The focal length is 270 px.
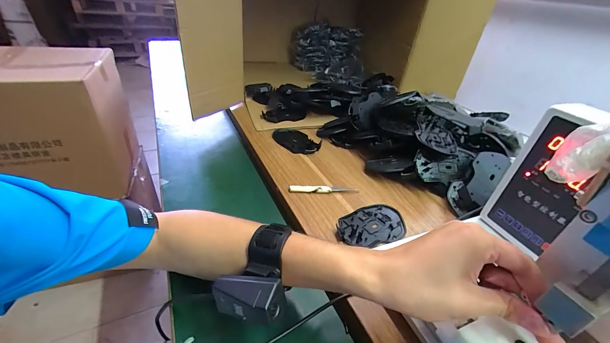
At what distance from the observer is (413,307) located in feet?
0.692

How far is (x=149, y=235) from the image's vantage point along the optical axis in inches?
11.24

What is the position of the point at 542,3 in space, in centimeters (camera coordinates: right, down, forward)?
(62.8, -44.5, 72.4)

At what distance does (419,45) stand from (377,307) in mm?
779

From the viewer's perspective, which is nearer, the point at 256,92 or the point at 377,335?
the point at 377,335

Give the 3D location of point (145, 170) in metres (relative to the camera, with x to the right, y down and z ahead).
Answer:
(-0.700, -0.006, 1.205)

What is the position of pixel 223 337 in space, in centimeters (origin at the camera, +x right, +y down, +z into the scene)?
(-8.6, 17.4, 28.8)

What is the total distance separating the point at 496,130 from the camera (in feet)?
2.244

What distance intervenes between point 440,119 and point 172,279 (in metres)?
0.553

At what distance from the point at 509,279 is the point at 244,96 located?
0.684 meters

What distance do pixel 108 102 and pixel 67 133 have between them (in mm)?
258

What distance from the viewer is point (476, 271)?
212 mm

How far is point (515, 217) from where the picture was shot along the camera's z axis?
366mm

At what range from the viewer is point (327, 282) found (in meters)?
0.247

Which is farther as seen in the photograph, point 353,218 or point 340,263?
point 353,218

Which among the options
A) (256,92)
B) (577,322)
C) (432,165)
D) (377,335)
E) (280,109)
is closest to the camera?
(577,322)

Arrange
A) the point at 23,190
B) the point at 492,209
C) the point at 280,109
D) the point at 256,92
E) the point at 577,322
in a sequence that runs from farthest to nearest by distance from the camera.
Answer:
1. the point at 256,92
2. the point at 280,109
3. the point at 492,209
4. the point at 23,190
5. the point at 577,322

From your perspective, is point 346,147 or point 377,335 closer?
point 377,335

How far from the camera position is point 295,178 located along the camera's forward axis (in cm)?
49.0

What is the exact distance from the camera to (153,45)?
151.1 cm

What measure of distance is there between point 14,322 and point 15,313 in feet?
0.106

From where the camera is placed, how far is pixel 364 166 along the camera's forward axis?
543mm

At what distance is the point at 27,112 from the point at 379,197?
92.2 centimetres
